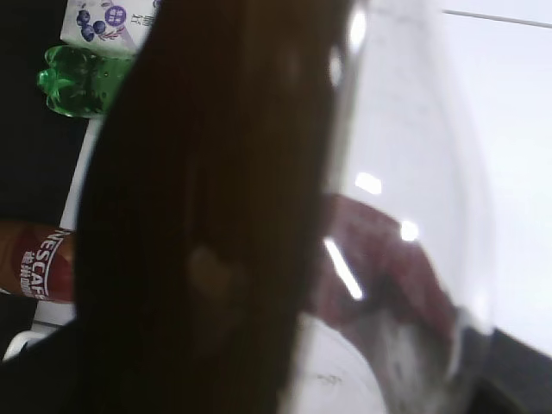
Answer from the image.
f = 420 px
Question: How far away does the spot at [6, 327] sit from the point where this was shot?
A. 74.4 centimeters
B. 282.5 centimeters
C. 38.1 centimeters
D. 144.9 centimeters
Answer: C.

Question: Report the depth value at the spot at [40, 32].
A. 36.0 centimeters
B. 99.0 centimeters
C. 59.7 centimeters
D. 21.7 centimeters
Answer: A.

Question: Quick sanity check: the spot at [53, 84] more than 89 centimeters out from the camera?
A. No
B. Yes
Answer: A.

Question: Please tell me whether the spot at [494, 45] or the spot at [73, 111] is farther from the camera.
A. the spot at [494, 45]
B. the spot at [73, 111]
Answer: A.

Question: Estimate depth: the spot at [24, 306].
A. 40.6 centimeters
B. 76.6 centimeters
C. 273.5 centimeters
D. 144.8 centimeters
Answer: A.

Question: I need the actual distance from the spot at [24, 306] to the spot at [494, 45], not the on-screen one.
A. 105.6 centimeters
B. 52.6 centimeters
C. 211.8 centimeters
D. 26.2 centimeters
Answer: B.

Question: Work out how far the spot at [503, 43] is from the camera's viewpoint.
A. 68.1 centimeters
B. 42.9 centimeters
Answer: B.

